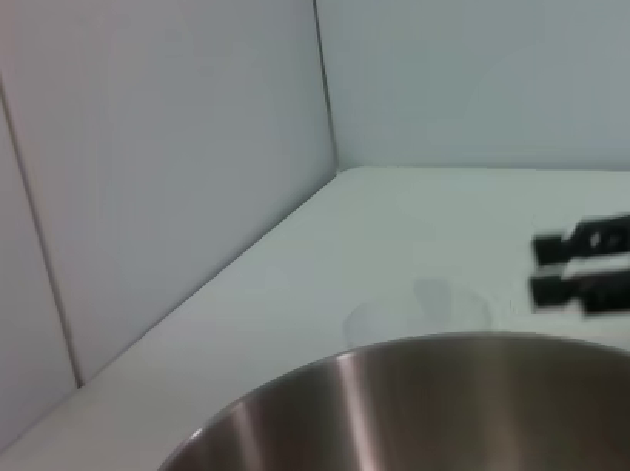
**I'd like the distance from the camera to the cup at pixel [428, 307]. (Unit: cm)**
approximately 61.5cm

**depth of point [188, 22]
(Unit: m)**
approximately 0.667m

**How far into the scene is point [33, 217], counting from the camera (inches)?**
approximately 21.2in

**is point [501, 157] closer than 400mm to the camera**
no

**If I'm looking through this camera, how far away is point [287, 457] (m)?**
approximately 0.377m

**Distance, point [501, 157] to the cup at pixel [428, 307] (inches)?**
approximately 10.5in

